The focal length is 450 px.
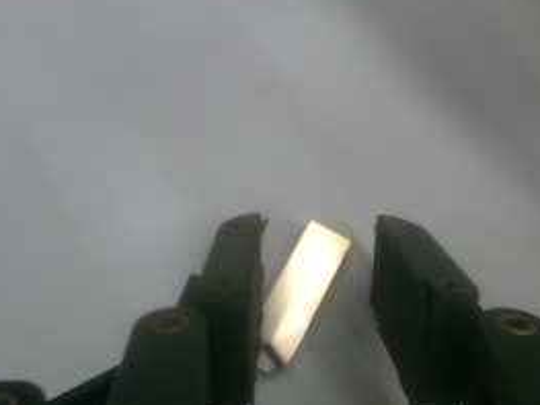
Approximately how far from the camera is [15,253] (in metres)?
0.11

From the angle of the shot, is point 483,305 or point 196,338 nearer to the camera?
point 196,338

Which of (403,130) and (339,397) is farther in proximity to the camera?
(403,130)

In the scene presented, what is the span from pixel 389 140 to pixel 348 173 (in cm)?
1.6

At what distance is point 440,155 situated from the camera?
0.12 m

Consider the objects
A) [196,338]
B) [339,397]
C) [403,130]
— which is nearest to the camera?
[196,338]

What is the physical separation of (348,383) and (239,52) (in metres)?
0.10

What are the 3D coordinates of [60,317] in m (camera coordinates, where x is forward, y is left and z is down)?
(0.108, 0.051, 0.028)

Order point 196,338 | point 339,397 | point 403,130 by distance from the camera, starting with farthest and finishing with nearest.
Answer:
point 403,130 > point 339,397 > point 196,338

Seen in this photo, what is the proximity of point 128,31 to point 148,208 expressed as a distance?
0.06m

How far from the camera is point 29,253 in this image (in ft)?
0.37

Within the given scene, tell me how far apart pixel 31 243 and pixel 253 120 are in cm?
6.7

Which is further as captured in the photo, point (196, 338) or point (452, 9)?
point (452, 9)

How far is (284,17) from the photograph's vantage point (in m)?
0.14

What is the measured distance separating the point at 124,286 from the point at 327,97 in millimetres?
77

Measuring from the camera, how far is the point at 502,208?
11.7 centimetres

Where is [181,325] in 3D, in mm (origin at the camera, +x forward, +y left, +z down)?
(66, 13, 18)

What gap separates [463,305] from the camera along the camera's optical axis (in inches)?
2.63

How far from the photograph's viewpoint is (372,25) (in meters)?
0.14

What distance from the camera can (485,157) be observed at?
0.404 ft

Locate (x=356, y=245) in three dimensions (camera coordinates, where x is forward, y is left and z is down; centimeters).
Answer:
(11.4, -2.2, 1.1)

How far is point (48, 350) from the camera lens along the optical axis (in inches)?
4.13

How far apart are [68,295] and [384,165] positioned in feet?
0.29
